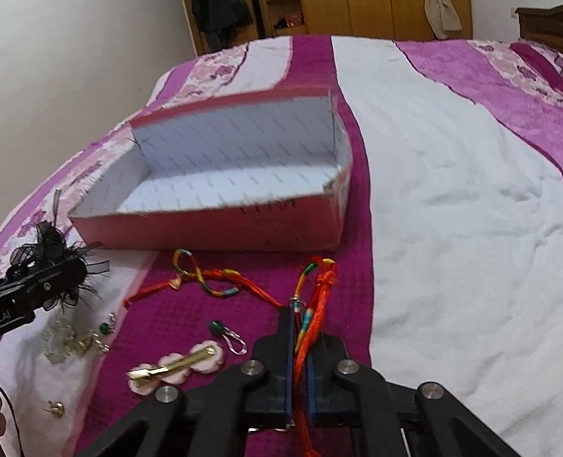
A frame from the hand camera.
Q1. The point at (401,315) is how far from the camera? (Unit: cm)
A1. Approximately 14.1 centimetres.

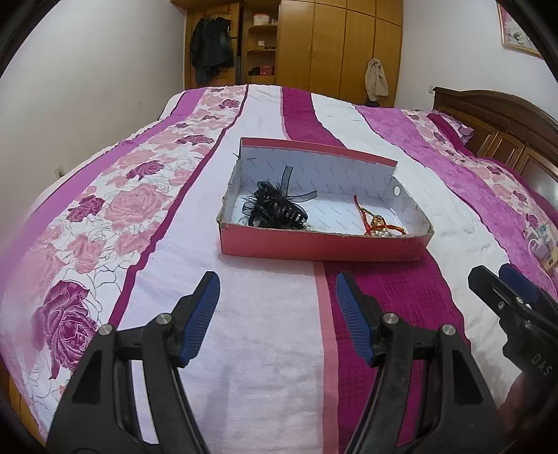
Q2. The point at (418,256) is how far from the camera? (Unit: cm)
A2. Approximately 24.3 centimetres.

